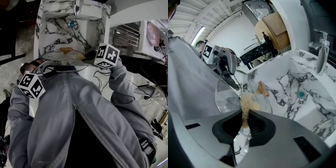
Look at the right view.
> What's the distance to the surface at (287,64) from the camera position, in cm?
Looks like 31.7 cm.
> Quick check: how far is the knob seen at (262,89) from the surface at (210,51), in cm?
They're about 26.4 cm apart.
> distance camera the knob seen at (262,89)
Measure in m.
About 0.177 m.
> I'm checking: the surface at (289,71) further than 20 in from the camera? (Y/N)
N.
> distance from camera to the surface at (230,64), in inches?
About 6.3 in.
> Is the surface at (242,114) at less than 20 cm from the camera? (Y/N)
Y.
